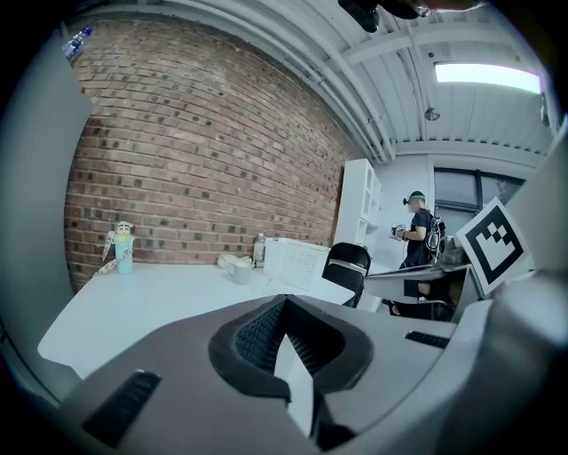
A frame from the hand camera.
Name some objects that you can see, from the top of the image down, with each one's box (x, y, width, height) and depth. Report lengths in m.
- white shelf: [334, 159, 48, 90], 1.266 m
- clear plastic bottle: [253, 233, 12, 34], 0.872 m
- black folding chair: [322, 243, 49, 64], 1.294 m
- white mug: [228, 262, 24, 23], 0.583 m

